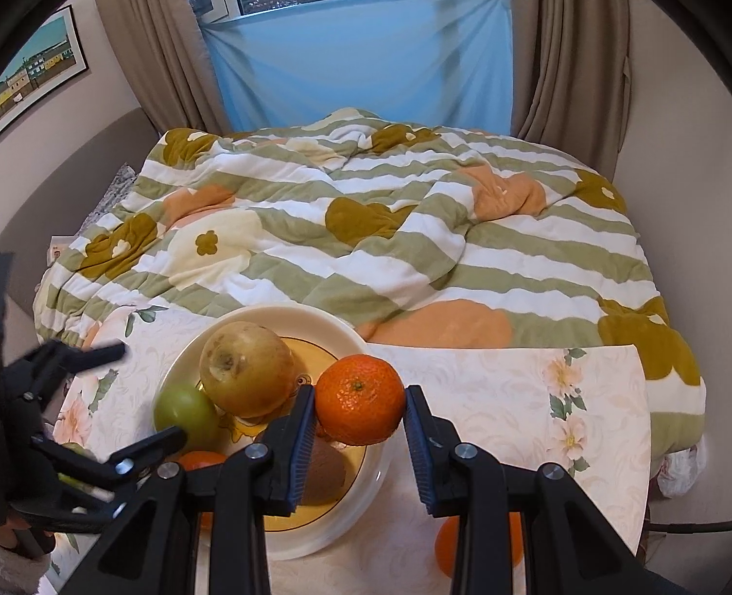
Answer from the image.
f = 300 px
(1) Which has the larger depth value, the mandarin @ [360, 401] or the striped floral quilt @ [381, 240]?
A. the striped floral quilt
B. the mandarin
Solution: A
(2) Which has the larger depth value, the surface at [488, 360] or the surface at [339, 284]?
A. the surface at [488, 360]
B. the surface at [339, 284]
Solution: B
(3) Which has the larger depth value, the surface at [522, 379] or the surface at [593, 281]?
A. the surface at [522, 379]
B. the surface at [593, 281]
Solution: B
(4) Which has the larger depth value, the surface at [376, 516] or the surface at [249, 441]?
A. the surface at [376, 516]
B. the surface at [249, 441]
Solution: B
